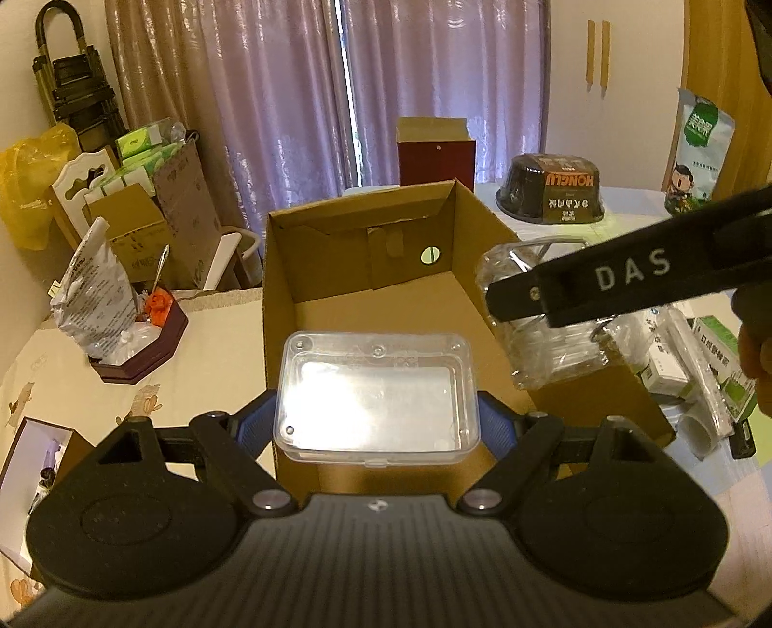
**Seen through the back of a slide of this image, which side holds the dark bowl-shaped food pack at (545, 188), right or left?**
left

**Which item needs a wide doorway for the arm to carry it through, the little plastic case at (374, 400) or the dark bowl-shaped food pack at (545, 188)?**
the dark bowl-shaped food pack

